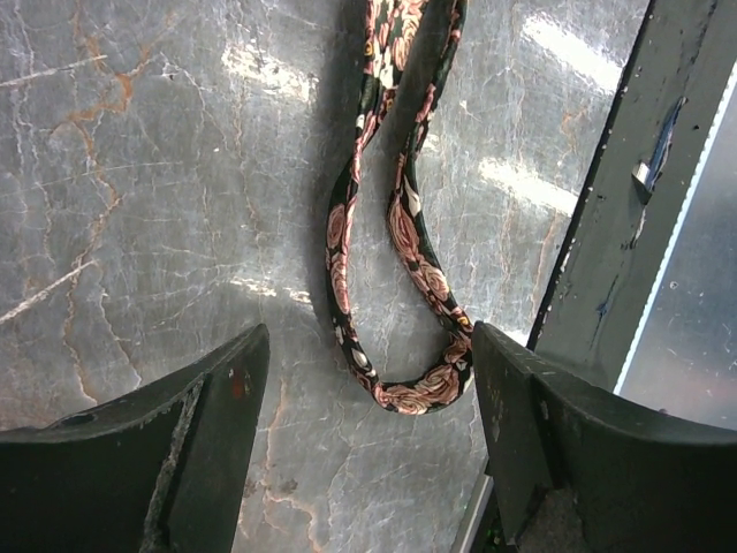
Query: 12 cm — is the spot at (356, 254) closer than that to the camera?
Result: Nope
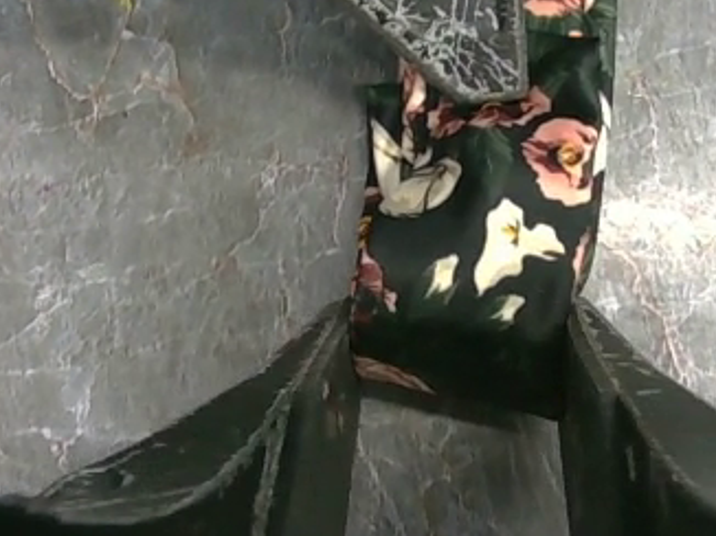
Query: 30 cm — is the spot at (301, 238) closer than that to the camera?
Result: Yep
